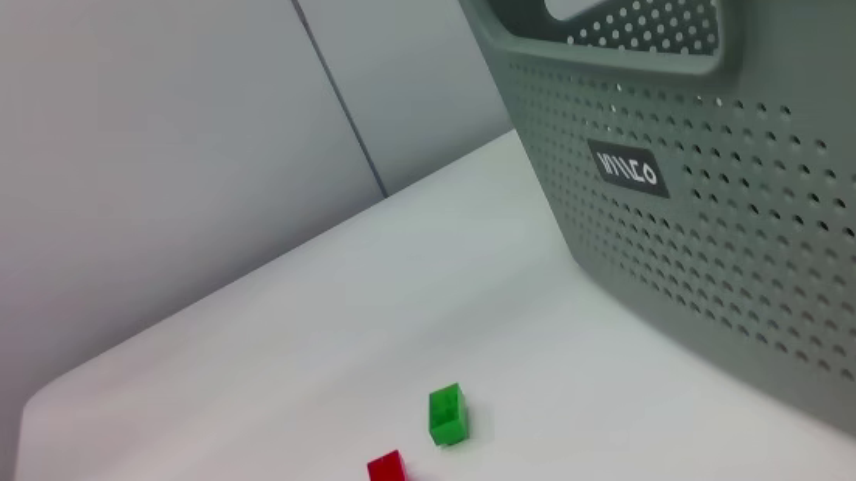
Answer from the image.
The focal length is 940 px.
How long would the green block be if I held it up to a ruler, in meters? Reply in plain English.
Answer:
close to 0.029 m
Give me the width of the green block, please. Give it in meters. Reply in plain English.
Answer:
Around 0.018 m across.
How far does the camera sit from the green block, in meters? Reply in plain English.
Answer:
I'd say 0.454 m.
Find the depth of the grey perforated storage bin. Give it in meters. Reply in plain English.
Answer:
That's 0.268 m.
